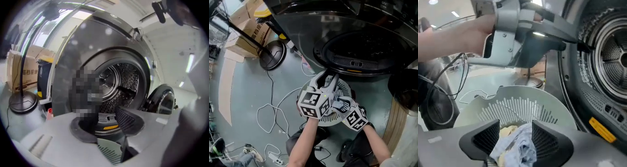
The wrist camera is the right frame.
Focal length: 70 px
How far is the white slotted basket at (519, 103) beyond the surface at (540, 31) as seen from the camera?
(A) 13 centimetres (B) 23 centimetres
(B) 23 centimetres
How far is the surface at (563, 99) beyond the surface at (540, 57) as seen from the camera?
(A) 10 centimetres (B) 6 centimetres
(A) 10 centimetres
How far is the surface at (494, 86) beyond the surface at (508, 132) as seen from the camera?
(A) 33 centimetres (B) 66 centimetres (C) 134 centimetres (D) 272 centimetres
(B) 66 centimetres
How far is the surface at (504, 72) beyond the surface at (515, 117) as seen from the camera?
(A) 58 centimetres (B) 122 centimetres
(B) 122 centimetres
